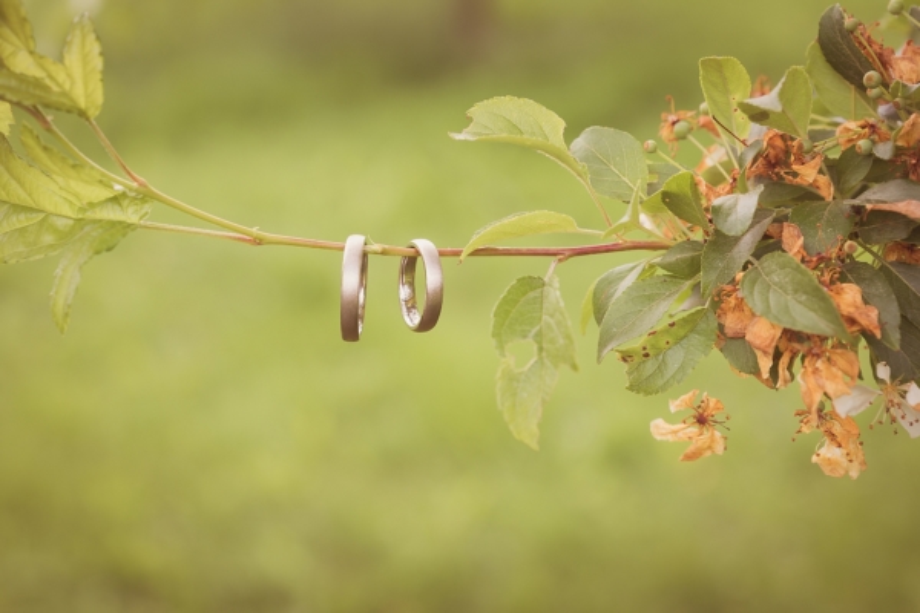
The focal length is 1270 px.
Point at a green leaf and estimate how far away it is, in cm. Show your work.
Pixel: (551, 351)
Endpoints: (523, 442), (537, 278)
Apparent size = sqrt((537 - 523)^2 + (442 - 278)^2) = 165 px
True size ≈ 3.4 cm
Depth = focal length * true size / apparent size = 1270 * 3.4 / 165 = 26.2 cm
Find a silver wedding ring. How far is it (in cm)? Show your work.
Pixel: (353, 287)
Endpoints: (351, 340), (356, 235)
Apparent size = sqrt((356 - 351)^2 + (340 - 235)^2) = 105 px
True size ≈ 2.2 cm
Depth = focal length * true size / apparent size = 1270 * 2.2 / 105 = 26.6 cm
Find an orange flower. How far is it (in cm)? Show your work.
Pixel: (693, 426)
Endpoints: (652, 422), (724, 437)
Apparent size = sqrt((724 - 652)^2 + (437 - 422)^2) = 74 px
True size ≈ 1.7 cm
Depth = focal length * true size / apparent size = 1270 * 1.7 / 74 = 29.2 cm
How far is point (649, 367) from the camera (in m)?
0.280
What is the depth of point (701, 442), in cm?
28.5
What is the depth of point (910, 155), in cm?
27.8
